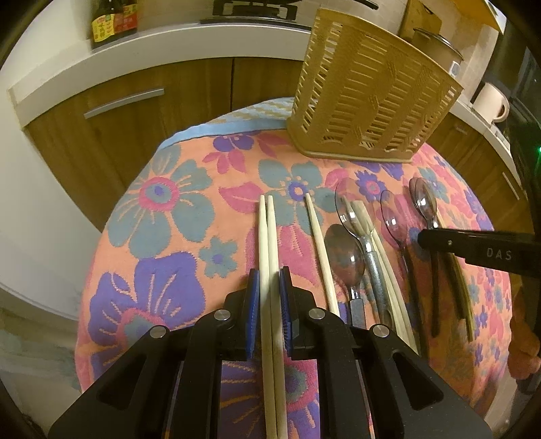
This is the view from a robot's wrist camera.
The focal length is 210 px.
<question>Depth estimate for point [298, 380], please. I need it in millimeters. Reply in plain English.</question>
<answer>Point [298, 380] sits 101 mm from the camera.</answer>
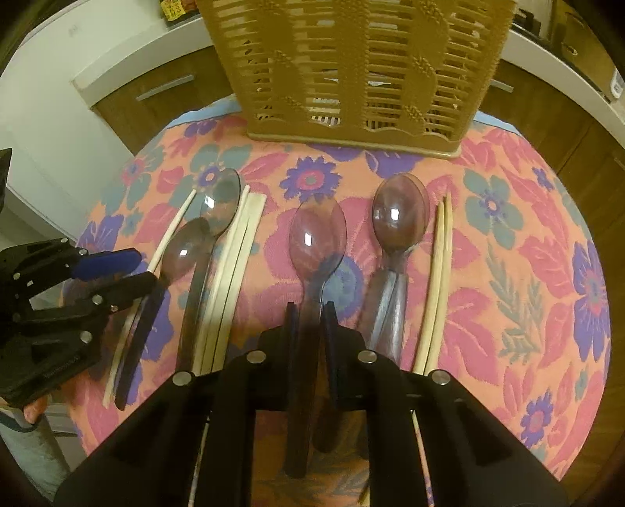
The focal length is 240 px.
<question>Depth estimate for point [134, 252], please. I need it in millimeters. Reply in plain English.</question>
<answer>Point [134, 252] sits 147 mm from the camera.</answer>
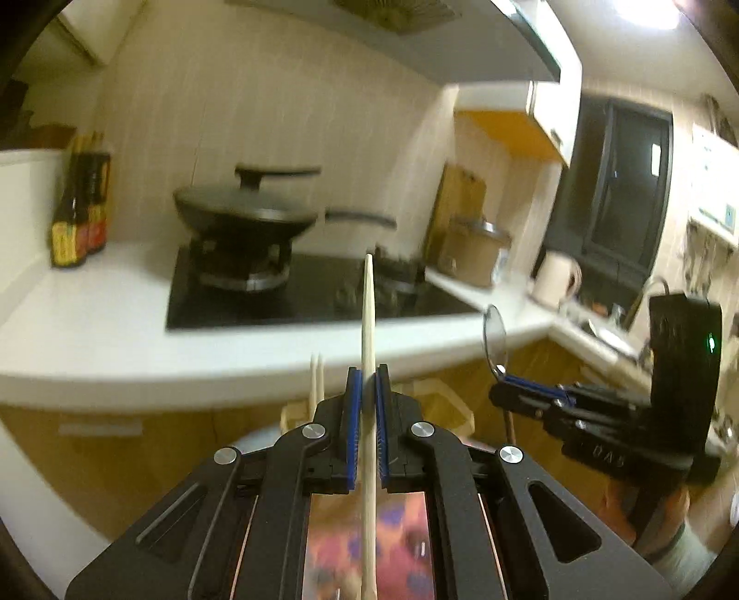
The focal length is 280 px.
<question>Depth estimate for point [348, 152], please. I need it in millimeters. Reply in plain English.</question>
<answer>Point [348, 152] sits 831 mm from the camera.</answer>
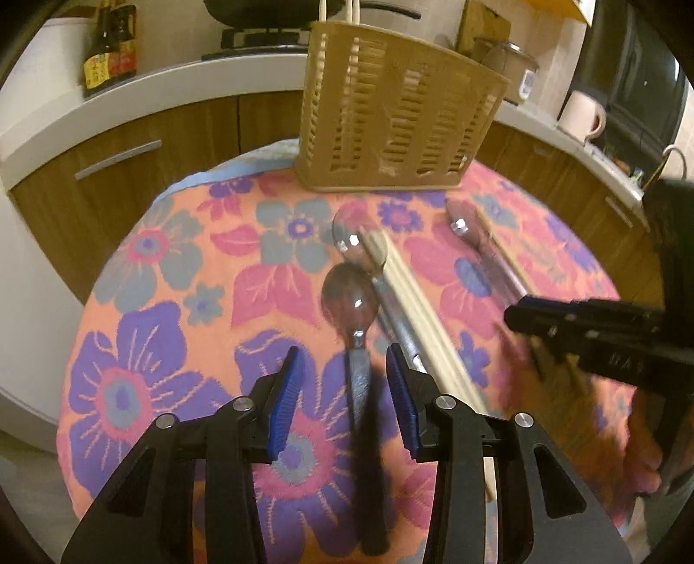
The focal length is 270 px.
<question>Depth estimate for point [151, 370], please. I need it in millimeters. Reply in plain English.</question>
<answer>Point [151, 370] sits 108 mm from the camera.</answer>
